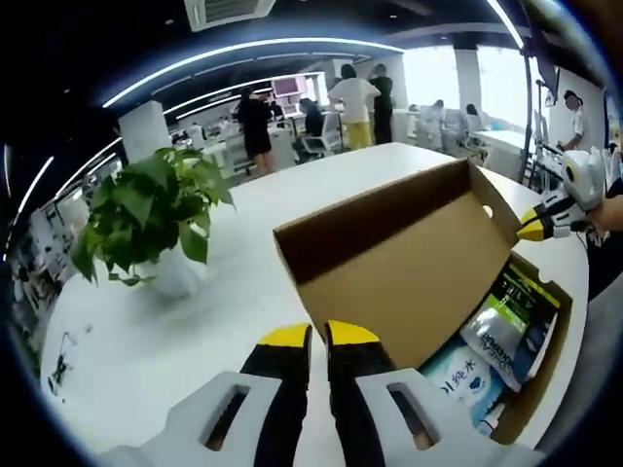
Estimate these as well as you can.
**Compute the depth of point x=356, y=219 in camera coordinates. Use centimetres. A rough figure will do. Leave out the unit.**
18

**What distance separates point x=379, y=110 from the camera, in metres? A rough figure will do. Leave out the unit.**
2.82

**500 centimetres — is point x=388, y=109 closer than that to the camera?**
yep

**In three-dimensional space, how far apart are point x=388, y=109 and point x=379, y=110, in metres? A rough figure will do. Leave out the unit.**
0.18

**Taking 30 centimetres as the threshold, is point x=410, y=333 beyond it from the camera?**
nope

